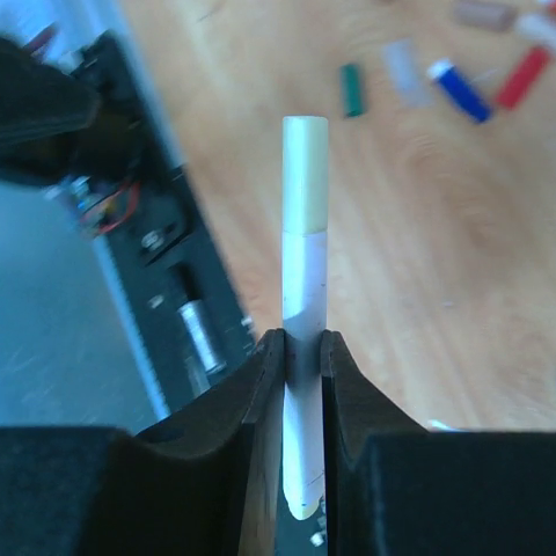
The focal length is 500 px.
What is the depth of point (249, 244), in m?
0.362
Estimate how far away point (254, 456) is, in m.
0.077
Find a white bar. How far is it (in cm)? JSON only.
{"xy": [304, 127], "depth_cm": 12.4}
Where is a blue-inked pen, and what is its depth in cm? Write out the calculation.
Location: (444, 74)
Opposite edges: (434, 63), (489, 118)
Apparent size = √((489 - 434)² + (118 - 63)²) = 78 px
Physical size ≈ 4.3 cm
Distance from the camera = focal length × physical size / apparent size = 500 × 4.3 / 78 = 27.6 cm
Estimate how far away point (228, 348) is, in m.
0.377
